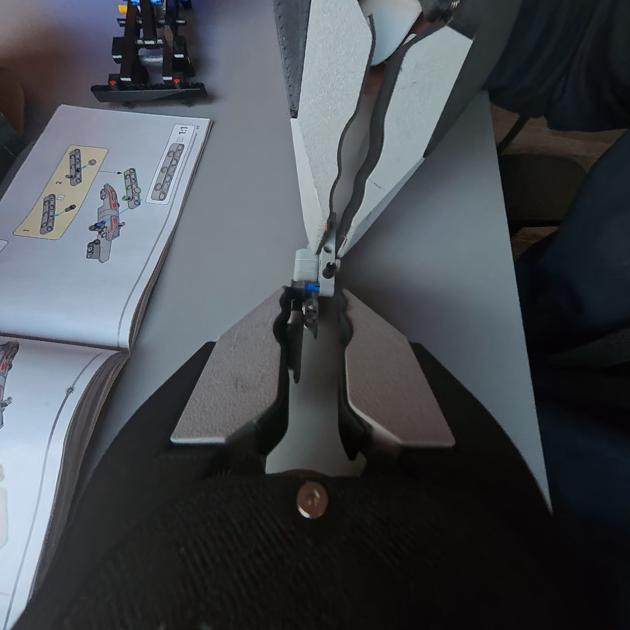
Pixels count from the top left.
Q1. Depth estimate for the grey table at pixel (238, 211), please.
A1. I'd estimate 19.4 centimeters.

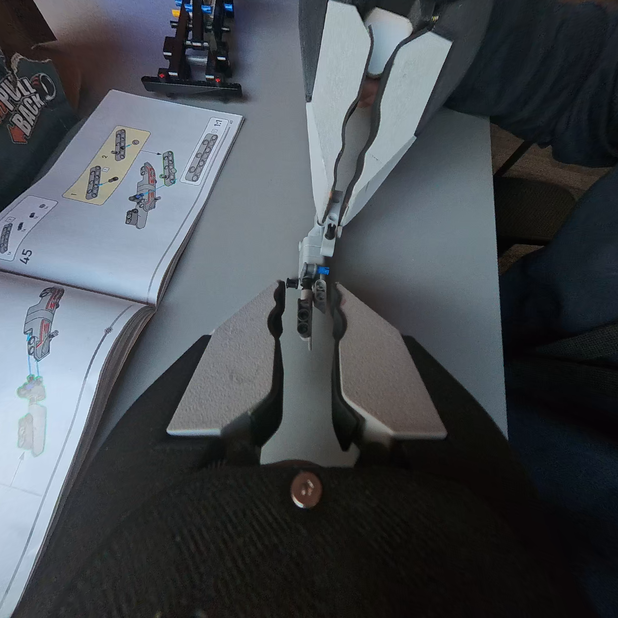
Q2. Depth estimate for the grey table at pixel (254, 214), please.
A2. I'd estimate 20.9 centimeters.

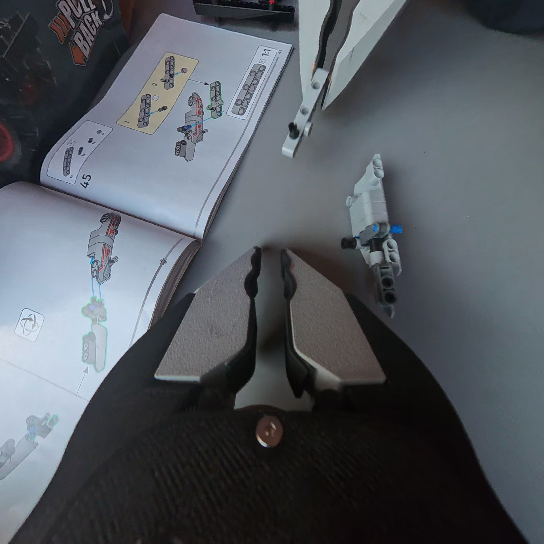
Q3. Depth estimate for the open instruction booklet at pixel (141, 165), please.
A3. I'd estimate 16.6 centimeters.

